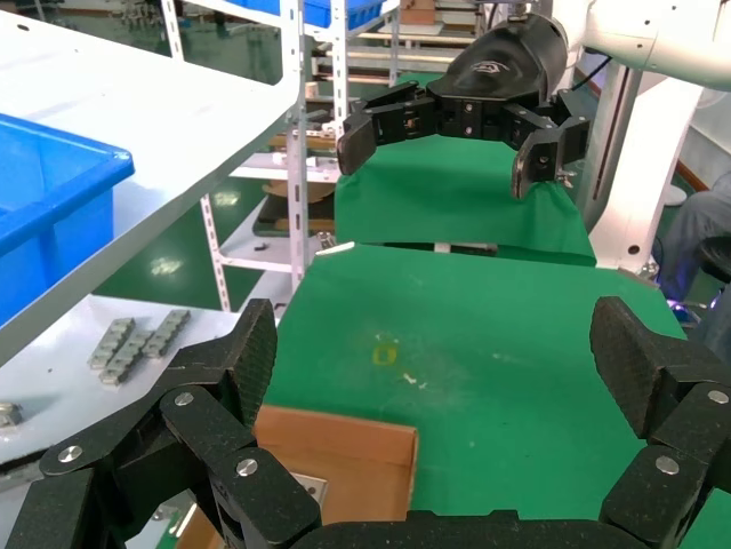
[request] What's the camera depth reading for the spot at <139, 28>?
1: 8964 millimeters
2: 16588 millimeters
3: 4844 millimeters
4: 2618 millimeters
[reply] 3
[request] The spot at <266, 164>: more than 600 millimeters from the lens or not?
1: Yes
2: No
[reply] 1
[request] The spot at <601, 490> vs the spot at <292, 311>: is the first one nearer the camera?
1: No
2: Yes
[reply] 2
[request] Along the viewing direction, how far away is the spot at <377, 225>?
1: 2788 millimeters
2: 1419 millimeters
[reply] 2
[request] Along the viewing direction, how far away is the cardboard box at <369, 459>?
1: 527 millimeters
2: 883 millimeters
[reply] 1
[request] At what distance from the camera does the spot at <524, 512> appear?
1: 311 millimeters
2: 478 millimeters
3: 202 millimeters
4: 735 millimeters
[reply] 2
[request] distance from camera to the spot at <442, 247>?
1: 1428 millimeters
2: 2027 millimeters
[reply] 1
